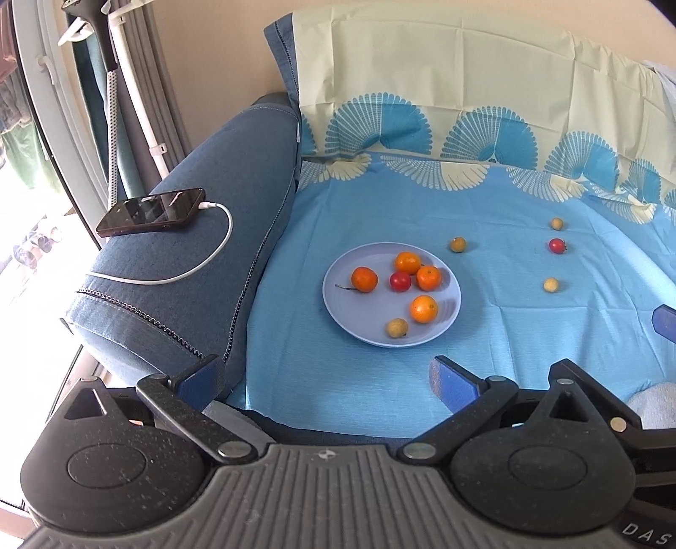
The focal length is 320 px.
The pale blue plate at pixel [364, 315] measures 19.2 cm across.
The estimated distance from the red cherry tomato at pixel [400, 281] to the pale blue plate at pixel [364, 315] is 7.1 cm.
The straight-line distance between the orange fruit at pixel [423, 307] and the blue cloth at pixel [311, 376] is 16.5 cm.
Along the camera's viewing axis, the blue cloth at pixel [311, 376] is 36.6 cm out.
